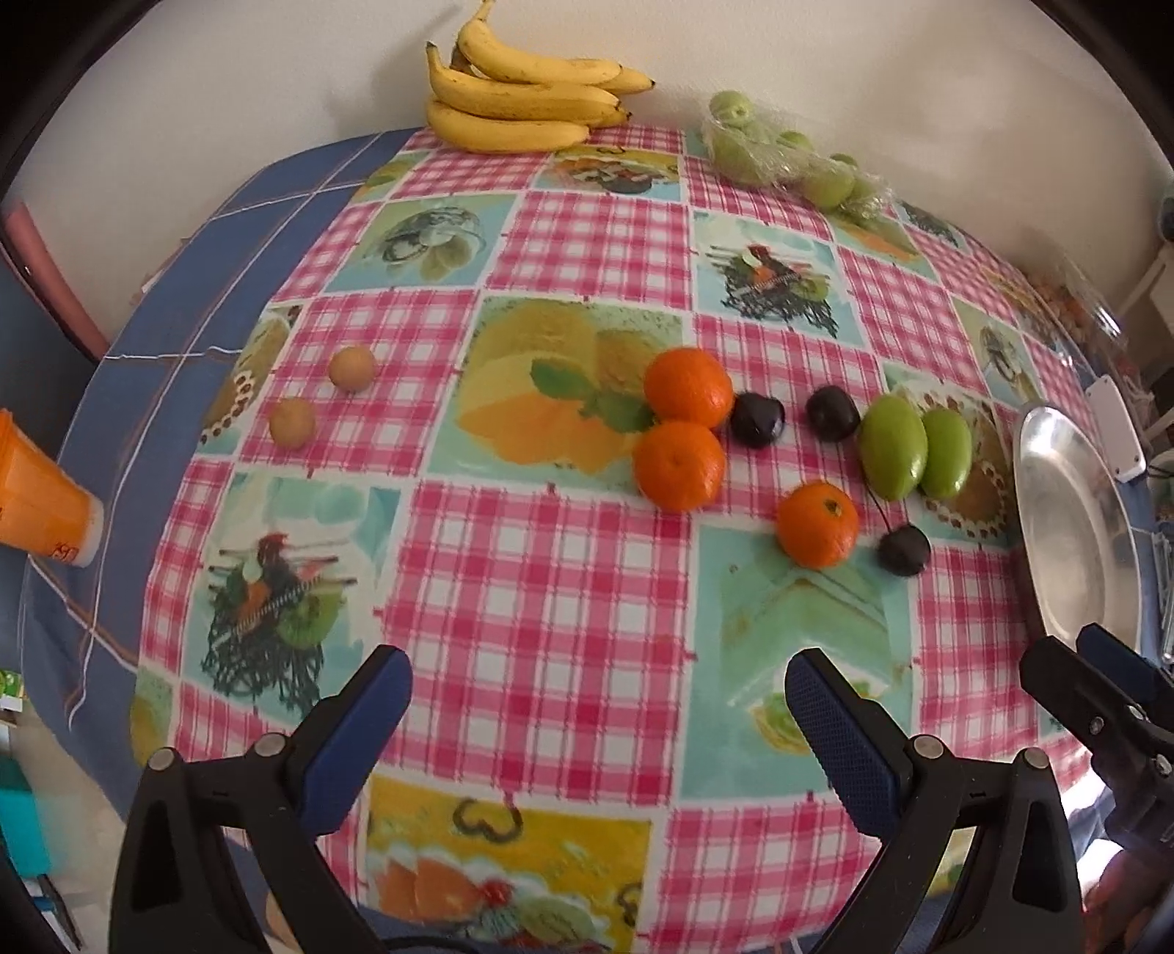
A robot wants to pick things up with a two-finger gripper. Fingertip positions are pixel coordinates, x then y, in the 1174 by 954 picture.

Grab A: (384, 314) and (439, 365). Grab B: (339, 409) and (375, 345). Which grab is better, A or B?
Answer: B

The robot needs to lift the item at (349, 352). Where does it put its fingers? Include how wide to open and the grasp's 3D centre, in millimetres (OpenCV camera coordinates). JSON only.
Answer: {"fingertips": [[326, 356], [394, 399]], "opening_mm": 65, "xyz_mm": [-127, -75, 209]}

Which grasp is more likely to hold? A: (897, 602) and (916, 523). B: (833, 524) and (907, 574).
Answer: A

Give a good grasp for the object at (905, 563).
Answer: [[859, 530], [927, 578]]

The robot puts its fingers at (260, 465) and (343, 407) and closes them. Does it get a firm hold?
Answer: Yes

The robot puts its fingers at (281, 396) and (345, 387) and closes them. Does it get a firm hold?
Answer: No

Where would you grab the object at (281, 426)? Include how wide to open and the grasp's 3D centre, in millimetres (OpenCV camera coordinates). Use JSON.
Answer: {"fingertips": [[255, 437], [347, 428]], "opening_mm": 64, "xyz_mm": [-154, -43, 195]}

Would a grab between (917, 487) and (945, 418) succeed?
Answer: No

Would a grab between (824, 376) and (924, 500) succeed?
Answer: Yes

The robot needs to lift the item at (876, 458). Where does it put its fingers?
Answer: [[806, 379], [913, 507]]

